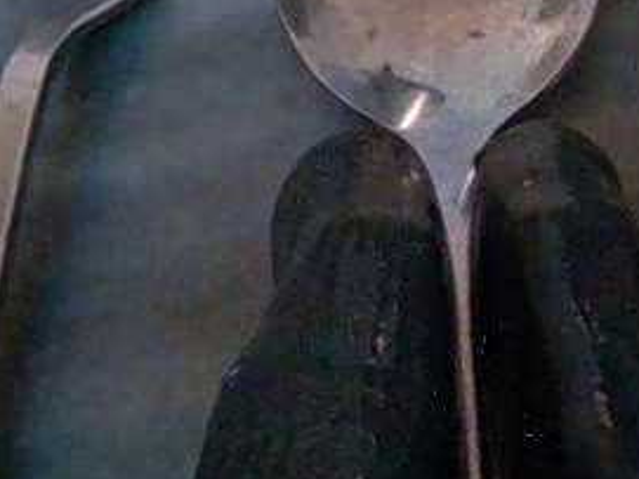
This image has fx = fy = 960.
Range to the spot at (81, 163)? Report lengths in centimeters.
11.9 cm
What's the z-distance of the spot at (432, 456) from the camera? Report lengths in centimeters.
6.4 cm
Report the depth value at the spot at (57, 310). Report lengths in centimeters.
11.1 cm
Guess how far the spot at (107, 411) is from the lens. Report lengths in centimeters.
10.3 cm
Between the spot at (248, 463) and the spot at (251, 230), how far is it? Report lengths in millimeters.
49 mm
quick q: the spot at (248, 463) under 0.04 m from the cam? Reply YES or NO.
NO
